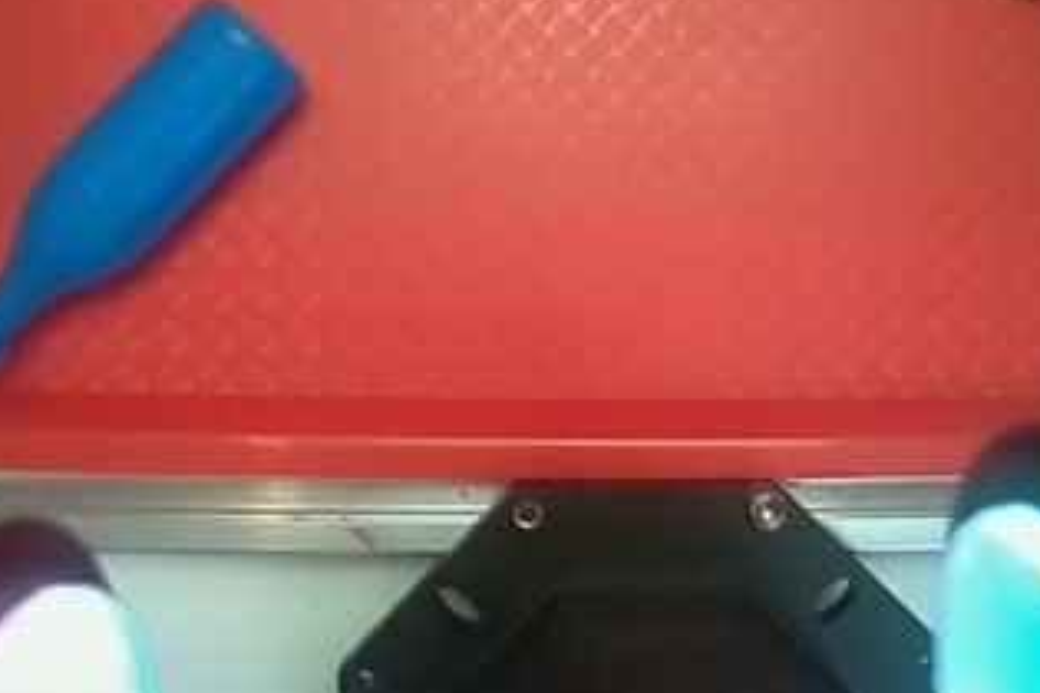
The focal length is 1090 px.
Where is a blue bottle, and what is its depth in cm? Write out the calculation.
Position in the image: (130, 179)
Endpoints: (64, 149), (157, 243)
Span in pixels = √((157 − 64)² + (243 − 149)²) = 132 px
True span ≈ 3.3 cm
Depth = focal length × true span / span in pixels = 1090 × 3.3 / 132 = 27.2 cm
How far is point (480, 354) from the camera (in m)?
0.294
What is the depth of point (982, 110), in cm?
30.0
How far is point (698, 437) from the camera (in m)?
0.280
